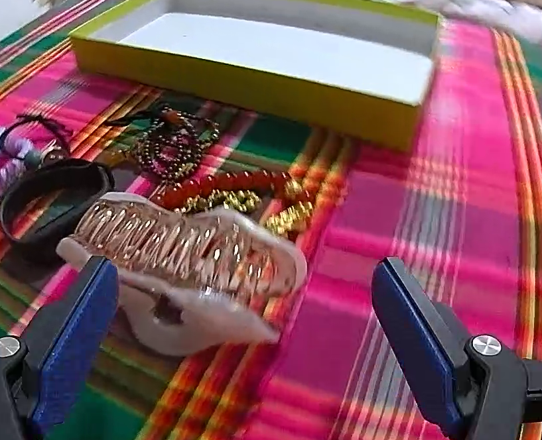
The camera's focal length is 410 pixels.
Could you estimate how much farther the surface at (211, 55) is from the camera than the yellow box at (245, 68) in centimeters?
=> about 7.4 cm
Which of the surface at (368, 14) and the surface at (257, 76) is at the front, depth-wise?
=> the surface at (257, 76)
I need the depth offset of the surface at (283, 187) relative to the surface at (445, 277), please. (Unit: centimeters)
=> about 3.4 cm
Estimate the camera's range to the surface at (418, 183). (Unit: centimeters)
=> about 20.8 cm
